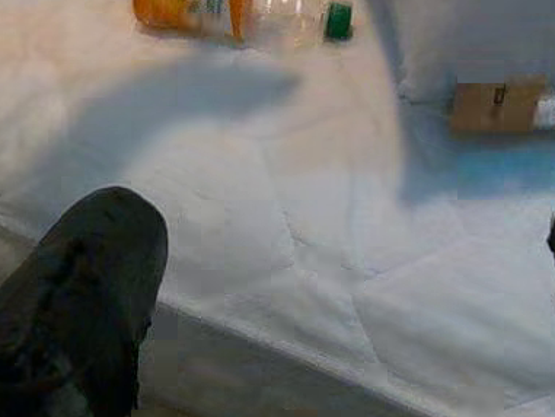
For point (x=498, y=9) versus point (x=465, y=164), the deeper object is point (x=465, y=164).
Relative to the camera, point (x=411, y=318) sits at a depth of 36 cm.
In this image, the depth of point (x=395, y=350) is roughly 37 cm.
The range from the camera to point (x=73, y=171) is 41 cm.
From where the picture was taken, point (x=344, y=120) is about 42 cm away.
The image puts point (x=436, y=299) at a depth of 35 cm.
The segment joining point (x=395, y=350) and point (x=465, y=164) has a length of 13 cm.
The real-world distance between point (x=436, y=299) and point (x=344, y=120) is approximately 14 cm.
